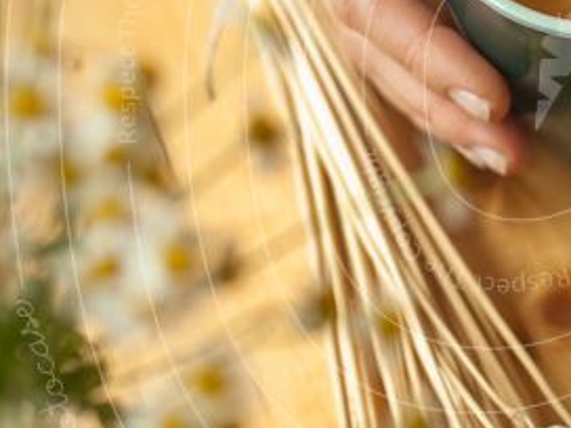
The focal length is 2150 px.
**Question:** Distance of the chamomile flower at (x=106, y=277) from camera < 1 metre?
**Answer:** Yes

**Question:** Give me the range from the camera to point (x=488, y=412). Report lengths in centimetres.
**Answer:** 47.5 centimetres

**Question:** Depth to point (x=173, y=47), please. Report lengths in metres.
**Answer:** 0.524 metres

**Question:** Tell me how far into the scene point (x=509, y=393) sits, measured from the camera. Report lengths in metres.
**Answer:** 0.480 metres

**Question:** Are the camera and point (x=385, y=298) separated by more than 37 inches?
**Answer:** No

